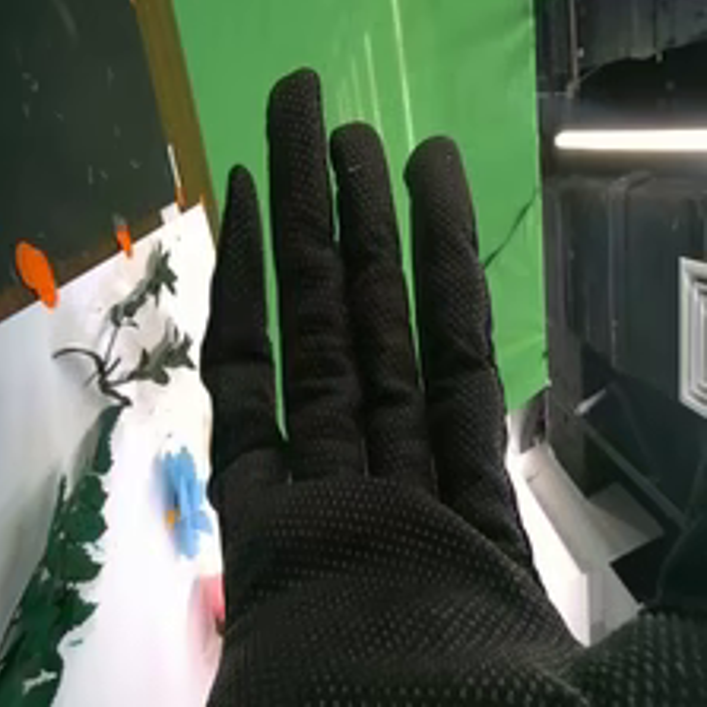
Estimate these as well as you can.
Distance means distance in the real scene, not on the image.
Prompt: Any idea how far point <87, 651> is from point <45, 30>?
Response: ~21.2cm

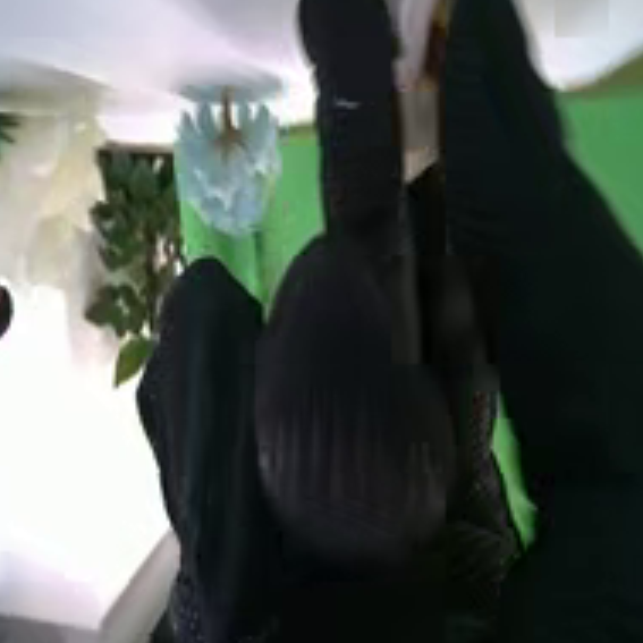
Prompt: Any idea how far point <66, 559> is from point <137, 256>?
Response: ~123.5cm

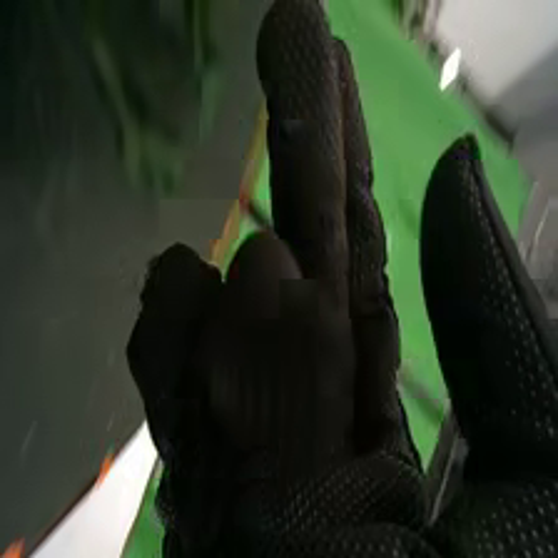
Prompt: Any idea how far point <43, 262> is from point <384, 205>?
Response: ~134.0cm

